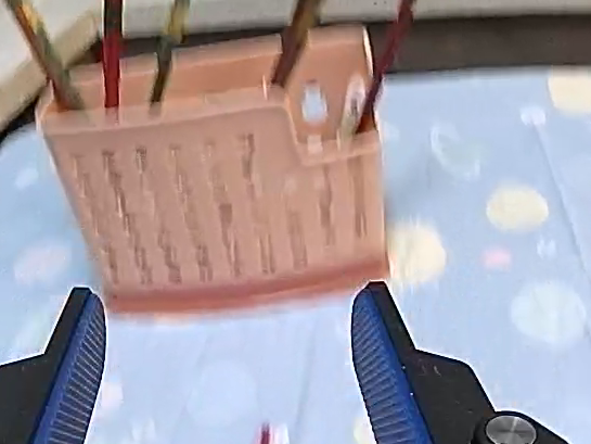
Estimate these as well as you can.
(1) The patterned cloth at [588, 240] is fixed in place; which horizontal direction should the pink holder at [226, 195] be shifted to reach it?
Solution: right
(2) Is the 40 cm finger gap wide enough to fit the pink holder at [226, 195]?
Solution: yes
